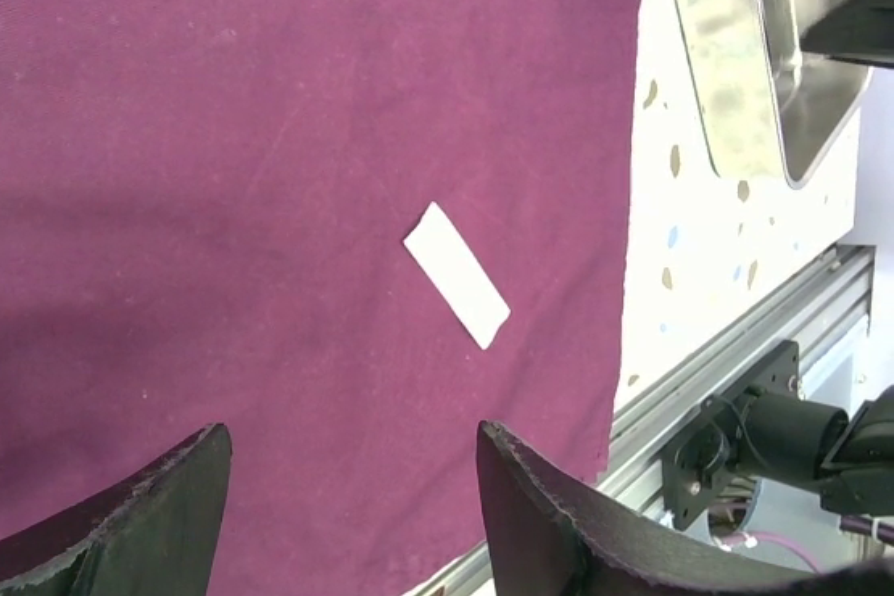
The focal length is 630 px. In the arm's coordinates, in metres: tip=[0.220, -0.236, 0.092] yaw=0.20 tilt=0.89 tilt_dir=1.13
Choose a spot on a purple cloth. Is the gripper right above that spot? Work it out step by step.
Purple cloth: at (155, 157)
Spot straight below the gripper: (222, 367)
Error right in the image ≈ -0.019 m
Error up in the image ≈ 0.067 m
Image right, in the arm's axes = (cos(yaw), sin(yaw)) = (cos(0.20), sin(0.20)) = (0.980, 0.199)
Image up, in the arm's axes = (-sin(yaw), cos(yaw)) = (-0.199, 0.980)
Move = error right * image right + error up * image up = -0.019 * (0.980, 0.199) + 0.067 * (-0.199, 0.980) = (-0.032, 0.062) m
New position = tip + move = (0.220, -0.236) + (-0.032, 0.062) = (0.188, -0.174) m
Length of the move = sqrt((-0.032)^2 + 0.062^2) = 0.070 m
Lined up (within 0.02 m)? 0.070 >= 0.02, so no
